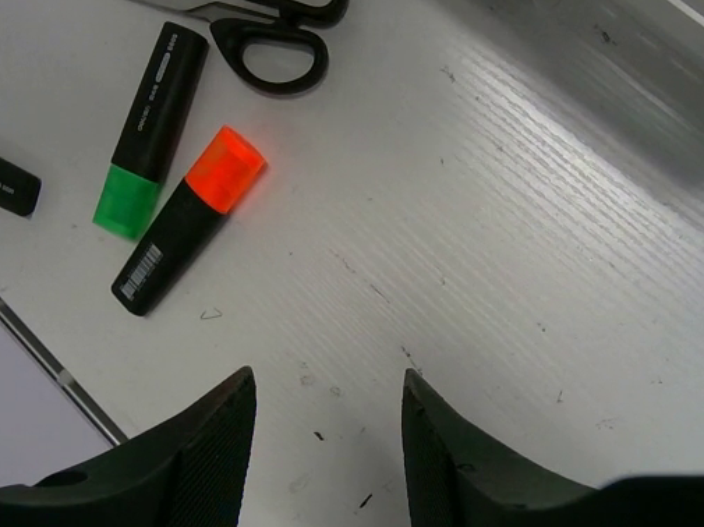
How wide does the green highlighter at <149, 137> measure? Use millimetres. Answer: My estimate is 26 millimetres.
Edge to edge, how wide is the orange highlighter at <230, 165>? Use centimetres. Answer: About 2.6 centimetres across.
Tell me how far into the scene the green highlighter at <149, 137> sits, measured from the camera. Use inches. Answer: I'd estimate 10.4 inches.
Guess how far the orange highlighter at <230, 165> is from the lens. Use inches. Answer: About 10.0 inches from the camera.
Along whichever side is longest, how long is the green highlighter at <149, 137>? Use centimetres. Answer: Roughly 10.4 centimetres.
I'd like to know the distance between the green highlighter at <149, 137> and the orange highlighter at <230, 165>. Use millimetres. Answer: 46 millimetres or so.
